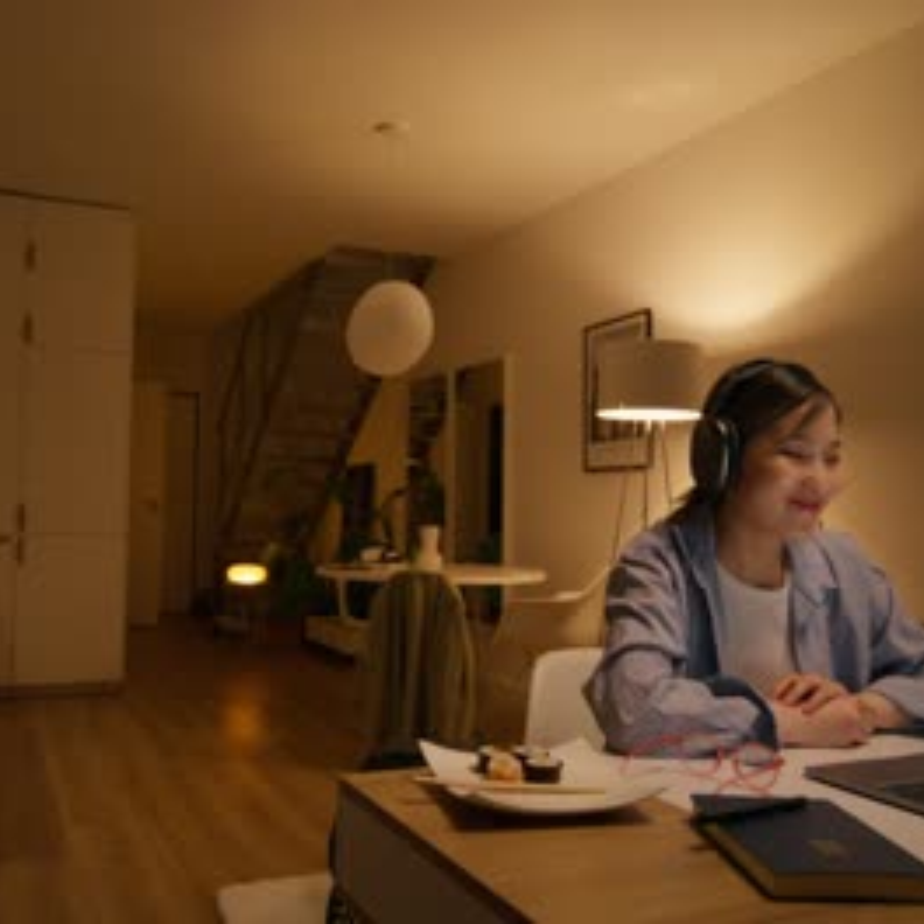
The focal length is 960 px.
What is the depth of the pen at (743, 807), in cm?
88.9
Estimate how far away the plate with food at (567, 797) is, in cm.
98.5
